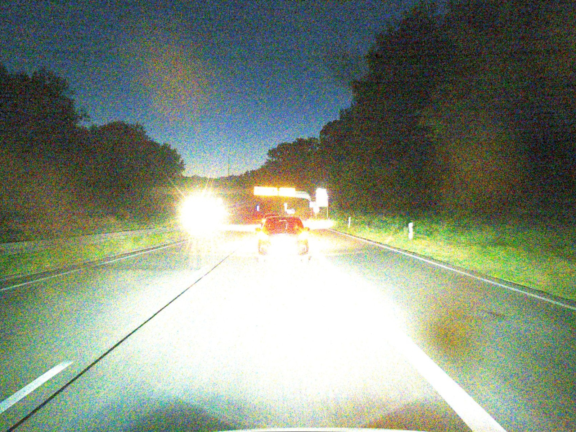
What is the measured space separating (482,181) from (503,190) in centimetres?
312

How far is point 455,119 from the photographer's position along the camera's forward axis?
80.8 ft

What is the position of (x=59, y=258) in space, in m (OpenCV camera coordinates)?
(-6.85, 1.22, 17.55)

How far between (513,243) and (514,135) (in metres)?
4.23

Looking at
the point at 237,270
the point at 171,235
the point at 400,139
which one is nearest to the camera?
the point at 237,270

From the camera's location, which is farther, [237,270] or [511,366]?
[237,270]

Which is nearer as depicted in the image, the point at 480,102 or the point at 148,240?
the point at 480,102

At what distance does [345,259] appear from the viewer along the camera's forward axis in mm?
19814

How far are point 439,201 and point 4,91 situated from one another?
4180 cm

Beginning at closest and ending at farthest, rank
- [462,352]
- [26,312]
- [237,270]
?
1. [462,352]
2. [26,312]
3. [237,270]

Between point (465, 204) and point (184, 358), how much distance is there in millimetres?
22719

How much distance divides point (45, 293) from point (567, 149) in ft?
51.6

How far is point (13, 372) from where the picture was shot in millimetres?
5789

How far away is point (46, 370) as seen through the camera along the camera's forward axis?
18.9 feet

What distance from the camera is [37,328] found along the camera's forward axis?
8.03m

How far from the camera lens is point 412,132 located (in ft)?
125

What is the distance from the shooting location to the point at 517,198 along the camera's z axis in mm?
24543

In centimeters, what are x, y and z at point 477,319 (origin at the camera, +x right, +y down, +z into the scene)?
(278, 144, 846)

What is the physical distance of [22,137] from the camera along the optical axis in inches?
2177

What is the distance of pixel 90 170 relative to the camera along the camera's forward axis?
73961 millimetres

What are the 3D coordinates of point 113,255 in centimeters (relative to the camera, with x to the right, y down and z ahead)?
(-683, 149, 2295)

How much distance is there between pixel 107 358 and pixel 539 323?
586cm

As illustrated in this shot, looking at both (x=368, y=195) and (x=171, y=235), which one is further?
(x=368, y=195)
